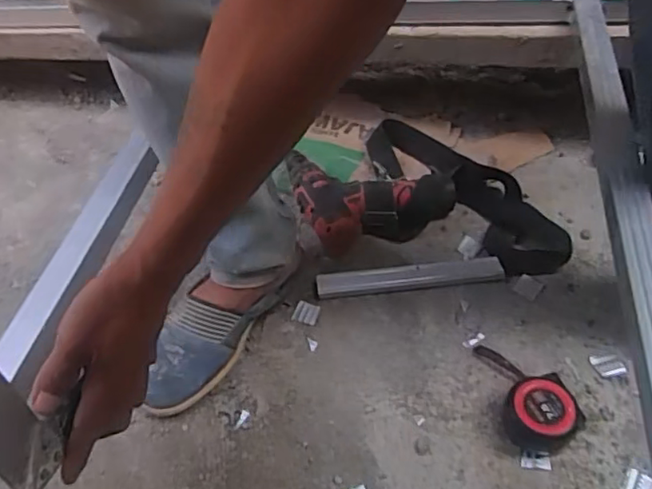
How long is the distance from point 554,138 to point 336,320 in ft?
1.506

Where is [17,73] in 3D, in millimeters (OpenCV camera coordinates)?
(-552, -305, 1050)

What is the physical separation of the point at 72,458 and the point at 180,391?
0.703 ft

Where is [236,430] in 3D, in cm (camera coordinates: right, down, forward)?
(-9.4, 19.5, 61.7)

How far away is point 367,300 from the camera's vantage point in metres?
0.721

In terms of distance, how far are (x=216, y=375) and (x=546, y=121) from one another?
0.623 m

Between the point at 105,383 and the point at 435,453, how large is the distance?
14.12 inches

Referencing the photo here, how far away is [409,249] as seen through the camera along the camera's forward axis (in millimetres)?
759

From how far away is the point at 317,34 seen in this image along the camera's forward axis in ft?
0.922

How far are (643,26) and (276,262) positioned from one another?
0.401m

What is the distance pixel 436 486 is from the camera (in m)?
0.586

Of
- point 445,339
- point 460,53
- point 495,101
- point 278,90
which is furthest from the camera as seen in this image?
point 495,101

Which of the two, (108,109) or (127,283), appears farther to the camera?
(108,109)

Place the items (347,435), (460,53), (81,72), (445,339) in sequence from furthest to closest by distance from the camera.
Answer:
(81,72), (460,53), (445,339), (347,435)

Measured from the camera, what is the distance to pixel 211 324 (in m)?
0.656

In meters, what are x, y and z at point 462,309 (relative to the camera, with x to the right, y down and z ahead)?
(0.165, 0.079, 0.710)

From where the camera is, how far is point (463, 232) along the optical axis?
78.8cm

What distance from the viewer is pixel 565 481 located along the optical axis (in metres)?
0.582

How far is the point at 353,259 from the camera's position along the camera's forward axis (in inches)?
29.53

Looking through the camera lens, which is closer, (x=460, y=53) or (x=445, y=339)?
(x=445, y=339)

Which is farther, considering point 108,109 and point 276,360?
point 108,109

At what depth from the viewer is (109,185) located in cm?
56.7
